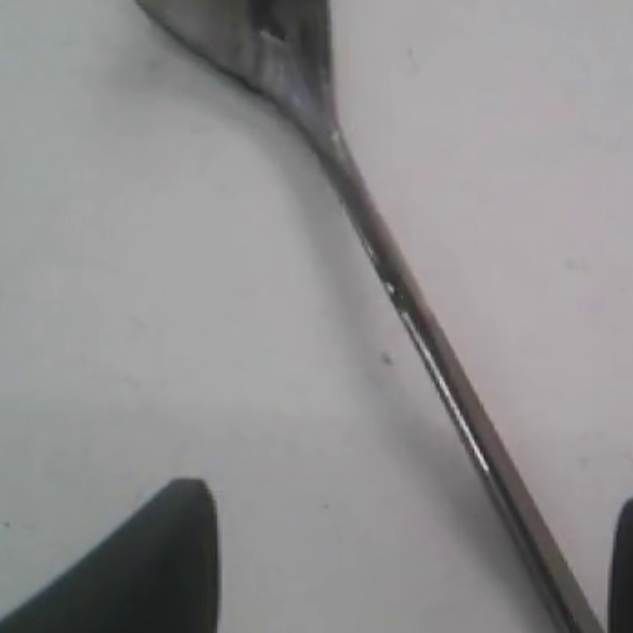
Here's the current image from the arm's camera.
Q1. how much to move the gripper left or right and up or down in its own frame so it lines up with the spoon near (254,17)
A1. left: 2.6 centimeters / up: 7.3 centimeters

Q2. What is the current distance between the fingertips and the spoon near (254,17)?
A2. about 9.3 centimeters

